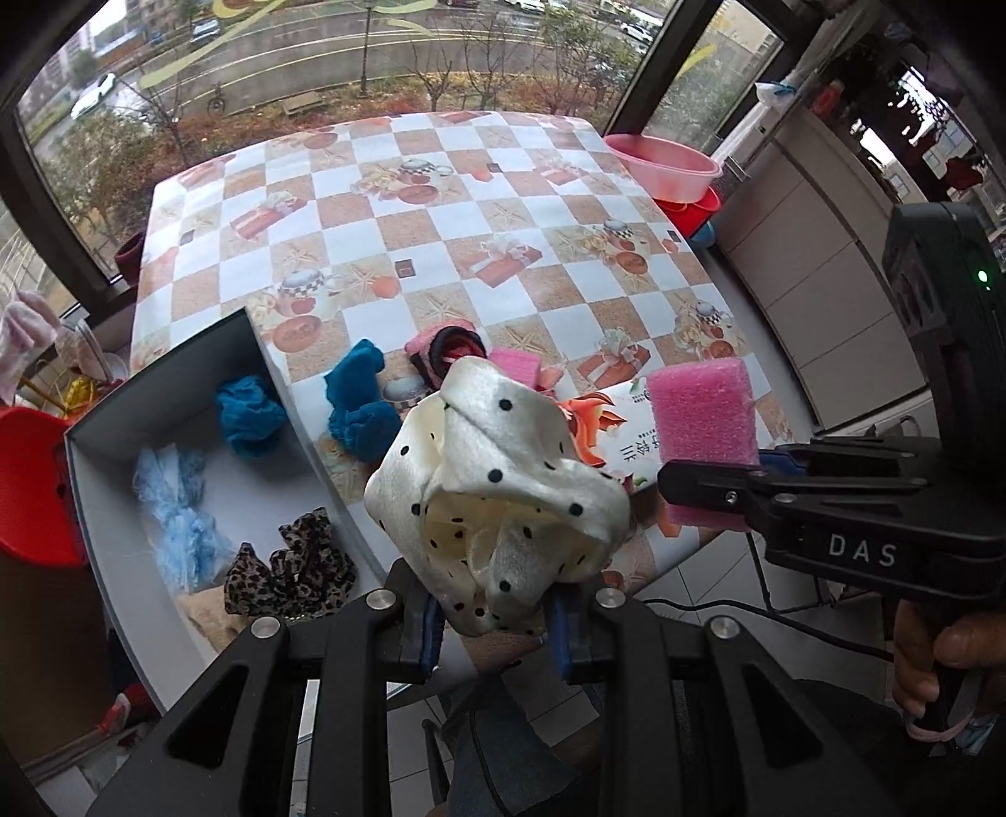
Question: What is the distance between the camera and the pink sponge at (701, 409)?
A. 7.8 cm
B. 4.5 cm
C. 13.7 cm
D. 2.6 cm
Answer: C

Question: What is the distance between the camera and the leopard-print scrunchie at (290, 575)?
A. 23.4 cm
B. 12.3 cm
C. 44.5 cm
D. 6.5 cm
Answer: A

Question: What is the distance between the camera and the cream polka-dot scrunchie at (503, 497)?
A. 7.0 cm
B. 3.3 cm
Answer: A

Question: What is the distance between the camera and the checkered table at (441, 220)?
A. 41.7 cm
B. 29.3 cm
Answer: A

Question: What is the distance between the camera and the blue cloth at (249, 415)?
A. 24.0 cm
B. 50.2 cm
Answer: A

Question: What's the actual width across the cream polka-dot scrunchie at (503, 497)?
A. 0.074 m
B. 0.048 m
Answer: B

